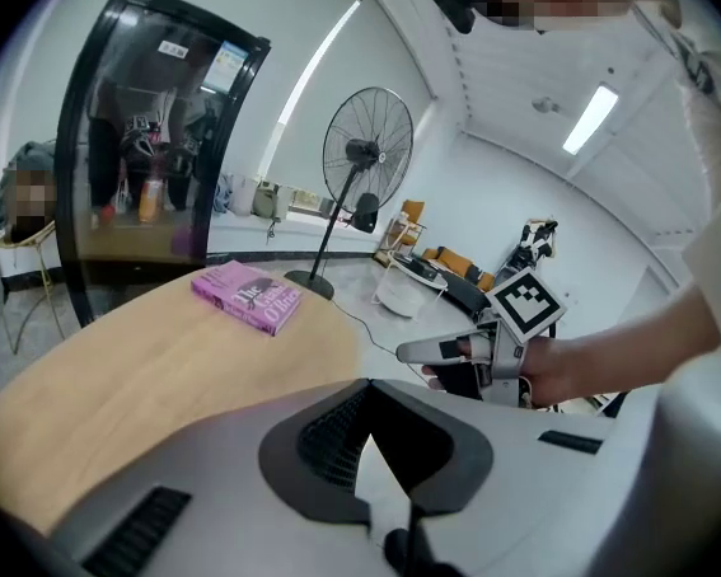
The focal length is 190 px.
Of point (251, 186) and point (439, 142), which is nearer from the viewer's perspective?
point (251, 186)

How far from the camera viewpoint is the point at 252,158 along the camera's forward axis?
3.725 feet

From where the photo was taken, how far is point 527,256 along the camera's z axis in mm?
1860

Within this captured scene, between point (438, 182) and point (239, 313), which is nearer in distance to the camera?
point (239, 313)

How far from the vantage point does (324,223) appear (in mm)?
1933

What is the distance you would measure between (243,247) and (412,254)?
276.0cm

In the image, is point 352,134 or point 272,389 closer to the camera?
point 272,389

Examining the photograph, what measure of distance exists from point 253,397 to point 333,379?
0.517ft

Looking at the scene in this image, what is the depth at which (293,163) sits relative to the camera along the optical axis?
1.368m

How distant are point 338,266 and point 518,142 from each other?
11.408 feet

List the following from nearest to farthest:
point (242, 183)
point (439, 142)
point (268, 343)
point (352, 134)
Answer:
1. point (268, 343)
2. point (352, 134)
3. point (242, 183)
4. point (439, 142)

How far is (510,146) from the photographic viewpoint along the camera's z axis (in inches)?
83.44

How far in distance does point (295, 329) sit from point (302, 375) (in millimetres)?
127

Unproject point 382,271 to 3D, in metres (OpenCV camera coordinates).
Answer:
(0.296, -0.237, 2.612)

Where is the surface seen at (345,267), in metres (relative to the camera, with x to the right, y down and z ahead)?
(-0.177, -0.240, 2.179)

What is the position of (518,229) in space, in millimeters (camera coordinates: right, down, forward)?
(2494, -936, 2406)

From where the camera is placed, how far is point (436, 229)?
308.5cm

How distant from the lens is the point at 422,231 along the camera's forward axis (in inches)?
126.60

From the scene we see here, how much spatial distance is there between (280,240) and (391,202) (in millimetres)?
1635

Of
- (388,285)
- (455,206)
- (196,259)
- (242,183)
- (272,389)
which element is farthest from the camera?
(455,206)

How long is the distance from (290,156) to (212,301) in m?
1.453

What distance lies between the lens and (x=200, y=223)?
414 mm

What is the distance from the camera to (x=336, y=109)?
1263 mm
